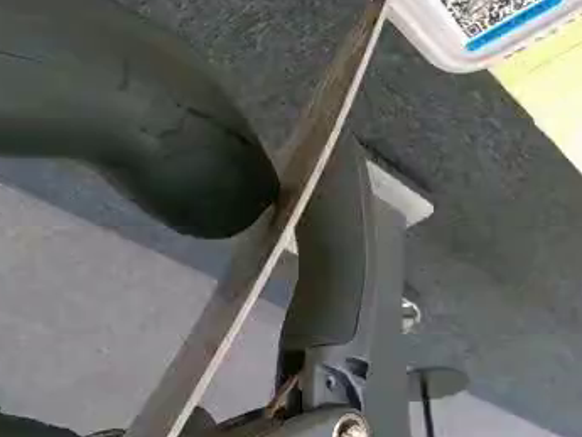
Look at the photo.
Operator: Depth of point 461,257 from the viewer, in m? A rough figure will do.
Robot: About 1.73 metres from the camera.
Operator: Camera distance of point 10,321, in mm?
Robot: Around 1890 millimetres.
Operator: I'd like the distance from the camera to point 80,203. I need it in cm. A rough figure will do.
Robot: Looks like 149 centimetres.
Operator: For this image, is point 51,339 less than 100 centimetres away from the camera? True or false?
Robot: false
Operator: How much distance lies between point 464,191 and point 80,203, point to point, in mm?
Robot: Straight line: 788 millimetres.
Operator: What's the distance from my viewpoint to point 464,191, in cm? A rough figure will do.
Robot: It's about 152 centimetres away.
